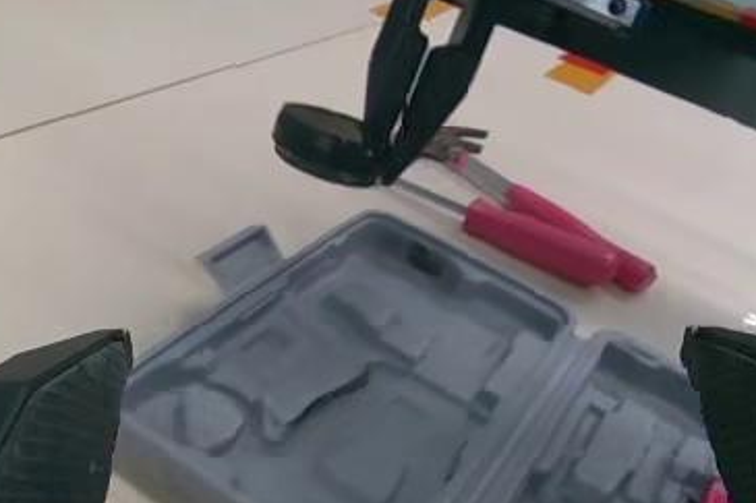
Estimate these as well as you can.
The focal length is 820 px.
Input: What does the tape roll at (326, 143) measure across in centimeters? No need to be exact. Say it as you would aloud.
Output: three centimetres
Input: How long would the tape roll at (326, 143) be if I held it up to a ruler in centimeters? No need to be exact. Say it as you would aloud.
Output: four centimetres
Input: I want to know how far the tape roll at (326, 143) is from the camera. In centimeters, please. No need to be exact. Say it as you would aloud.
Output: thirty-one centimetres
